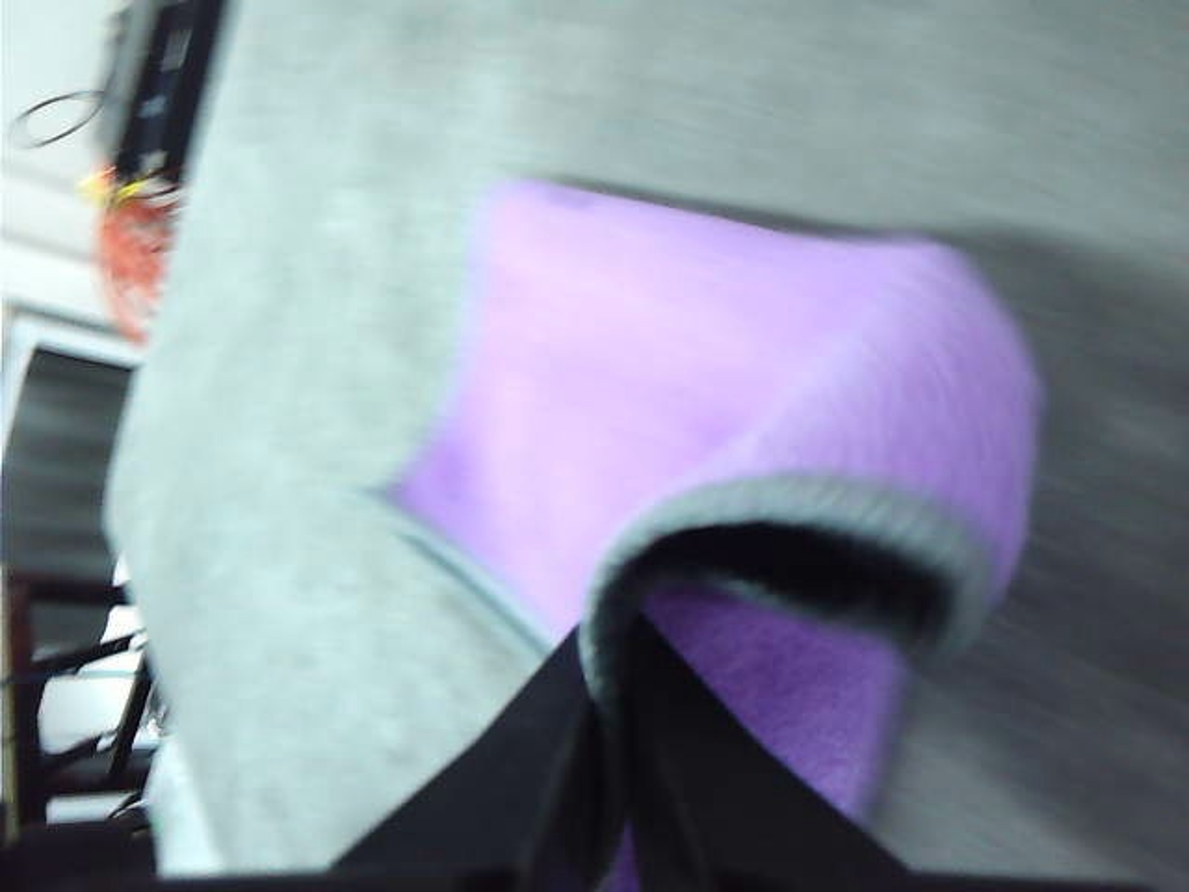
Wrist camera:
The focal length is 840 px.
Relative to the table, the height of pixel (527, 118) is 0.000 m.
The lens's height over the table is 0.142 m.
